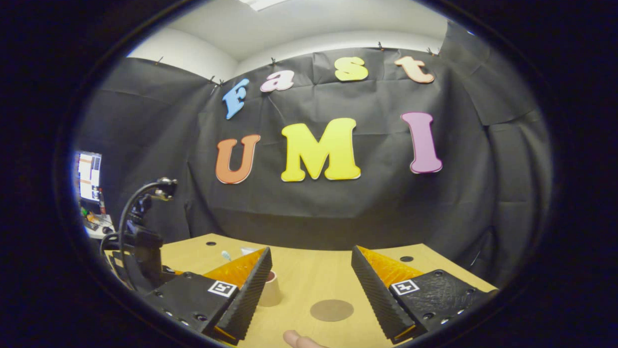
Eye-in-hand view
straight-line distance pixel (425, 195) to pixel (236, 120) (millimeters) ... 1174
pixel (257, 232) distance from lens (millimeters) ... 695
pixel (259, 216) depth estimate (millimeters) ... 697
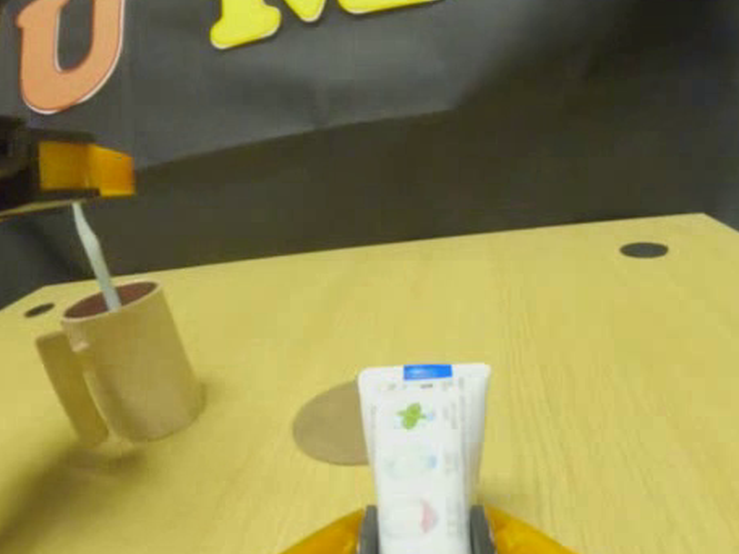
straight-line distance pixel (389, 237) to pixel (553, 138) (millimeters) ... 267
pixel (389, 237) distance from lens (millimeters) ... 712
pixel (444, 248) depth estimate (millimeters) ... 650
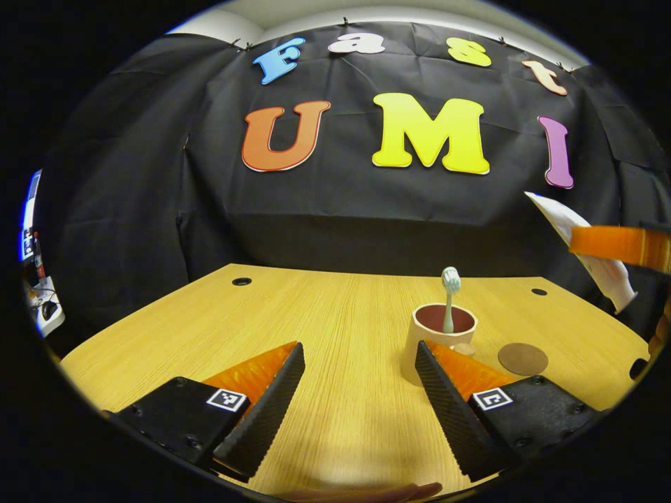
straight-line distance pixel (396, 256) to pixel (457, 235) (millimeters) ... 183
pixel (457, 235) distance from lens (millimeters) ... 540
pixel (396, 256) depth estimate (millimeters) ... 589
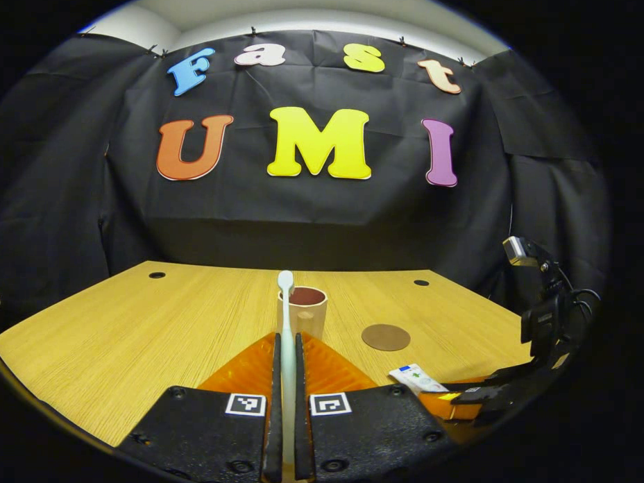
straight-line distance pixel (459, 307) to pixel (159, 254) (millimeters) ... 967
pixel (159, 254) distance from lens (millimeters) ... 645
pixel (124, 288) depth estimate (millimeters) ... 379
